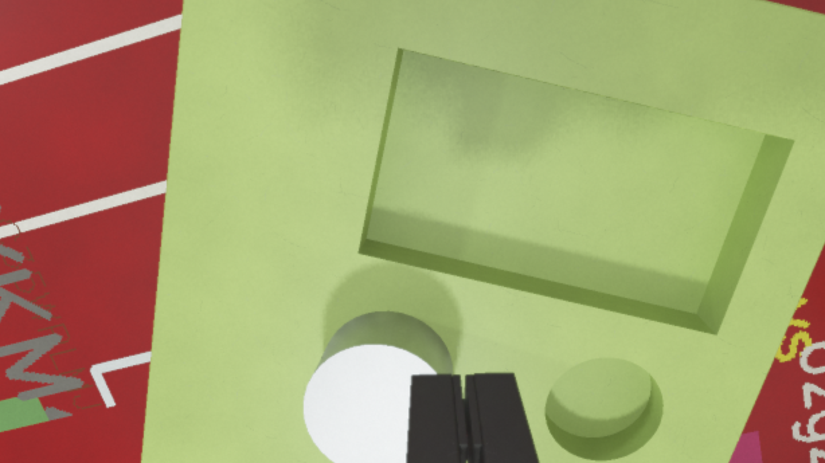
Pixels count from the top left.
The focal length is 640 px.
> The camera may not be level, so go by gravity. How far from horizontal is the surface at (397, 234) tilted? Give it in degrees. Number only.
0
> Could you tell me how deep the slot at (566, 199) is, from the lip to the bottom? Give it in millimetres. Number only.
16
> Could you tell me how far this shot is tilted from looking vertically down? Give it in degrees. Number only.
14
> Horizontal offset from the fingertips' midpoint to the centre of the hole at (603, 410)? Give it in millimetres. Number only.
50
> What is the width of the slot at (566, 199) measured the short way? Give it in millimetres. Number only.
51
